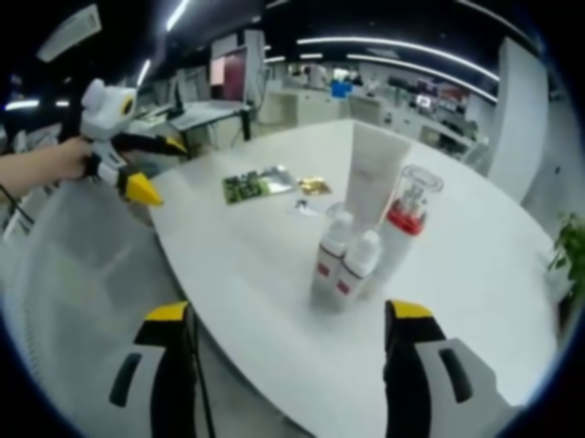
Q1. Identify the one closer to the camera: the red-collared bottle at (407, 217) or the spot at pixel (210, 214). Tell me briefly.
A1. The red-collared bottle at (407, 217) is nearer the lens.

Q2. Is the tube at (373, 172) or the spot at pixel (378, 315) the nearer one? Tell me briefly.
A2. That would be the tube at (373, 172).

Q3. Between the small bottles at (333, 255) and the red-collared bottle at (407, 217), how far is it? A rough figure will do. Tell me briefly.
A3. Around 0.08 metres.

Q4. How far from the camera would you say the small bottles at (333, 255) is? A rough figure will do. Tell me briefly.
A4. Roughly 0.18 metres from the viewpoint.

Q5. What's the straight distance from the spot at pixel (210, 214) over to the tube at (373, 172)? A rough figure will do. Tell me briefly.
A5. Around 0.30 metres.

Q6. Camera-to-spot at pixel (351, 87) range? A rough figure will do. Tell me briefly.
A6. Estimated at 2.22 metres.

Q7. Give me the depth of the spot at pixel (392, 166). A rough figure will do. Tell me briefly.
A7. The spot at pixel (392, 166) sits about 0.15 metres away.

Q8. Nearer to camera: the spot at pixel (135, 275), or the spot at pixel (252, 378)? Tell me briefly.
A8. The spot at pixel (252, 378) is the nearer one.

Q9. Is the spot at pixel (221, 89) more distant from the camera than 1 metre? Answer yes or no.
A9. No.

